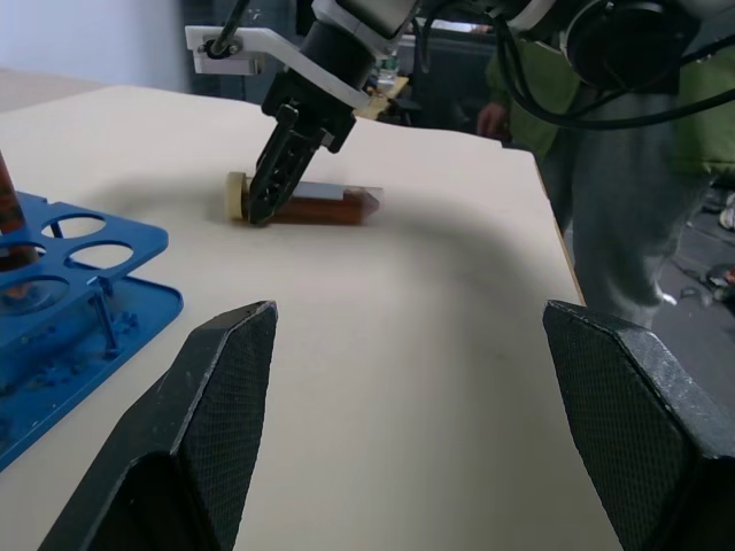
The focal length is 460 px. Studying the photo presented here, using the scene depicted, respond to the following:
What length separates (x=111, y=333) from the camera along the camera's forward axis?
20.4 cm

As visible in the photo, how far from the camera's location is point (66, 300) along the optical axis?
0.574 ft

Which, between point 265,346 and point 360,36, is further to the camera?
point 360,36

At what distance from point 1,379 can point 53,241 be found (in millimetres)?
65

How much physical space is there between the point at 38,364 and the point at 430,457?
169mm

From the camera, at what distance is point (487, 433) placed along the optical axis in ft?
0.641

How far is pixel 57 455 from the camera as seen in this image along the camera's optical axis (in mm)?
172

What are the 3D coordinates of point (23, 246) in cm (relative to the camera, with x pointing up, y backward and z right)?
(1.4, -20.3, -15.6)

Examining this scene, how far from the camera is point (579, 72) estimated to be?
285 millimetres

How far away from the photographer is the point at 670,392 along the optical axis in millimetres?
63

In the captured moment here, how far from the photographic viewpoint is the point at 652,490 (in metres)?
0.063

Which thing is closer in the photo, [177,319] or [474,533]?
[474,533]

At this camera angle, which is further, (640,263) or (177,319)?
(640,263)

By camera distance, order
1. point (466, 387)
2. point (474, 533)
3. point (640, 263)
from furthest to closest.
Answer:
1. point (640, 263)
2. point (466, 387)
3. point (474, 533)

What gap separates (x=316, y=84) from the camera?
28.9 cm

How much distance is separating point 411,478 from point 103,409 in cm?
13.3

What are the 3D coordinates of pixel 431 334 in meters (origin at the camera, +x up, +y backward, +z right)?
(-0.032, -0.250, 0.035)

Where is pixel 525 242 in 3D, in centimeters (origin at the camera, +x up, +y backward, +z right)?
(2.7, -36.0, 12.6)

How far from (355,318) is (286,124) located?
5.45 inches

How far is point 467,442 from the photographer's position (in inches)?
7.50

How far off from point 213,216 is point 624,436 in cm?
32.1

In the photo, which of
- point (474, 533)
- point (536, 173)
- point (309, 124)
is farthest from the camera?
point (536, 173)

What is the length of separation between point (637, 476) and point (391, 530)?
0.111 metres
